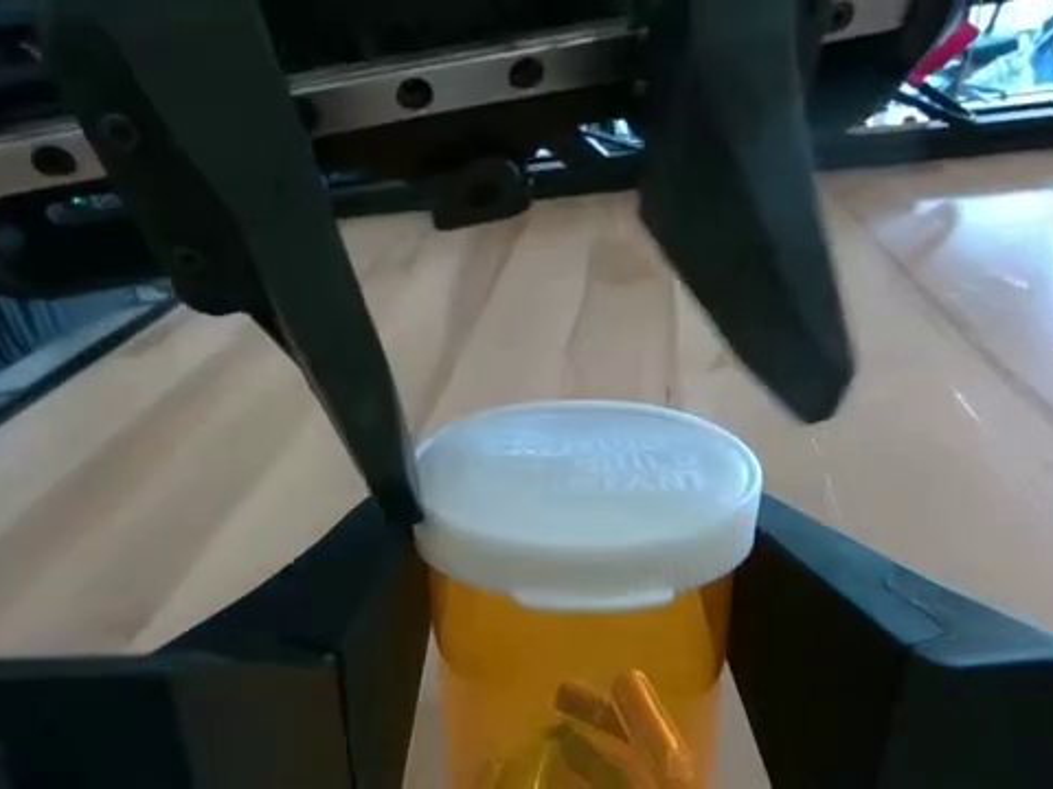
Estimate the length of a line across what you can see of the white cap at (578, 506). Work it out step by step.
Physical size ≈ 3.6 cm
Endpoints: (424, 506), (757, 506)
Size in pixels = 757 − 424 = 333 px
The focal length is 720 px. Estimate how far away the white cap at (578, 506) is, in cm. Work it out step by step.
Depth = focal length × physical size ÷ size in pixels = 720 × 3.6 ÷ 333 = 7.8 cm
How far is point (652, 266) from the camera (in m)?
0.367
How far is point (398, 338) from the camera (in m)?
0.327
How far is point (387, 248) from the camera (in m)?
0.477
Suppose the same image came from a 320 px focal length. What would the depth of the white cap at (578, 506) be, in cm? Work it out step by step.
Depth = focal length × physical size ÷ size in pixels = 320 × 3.6 ÷ 333 = 3.5 cm
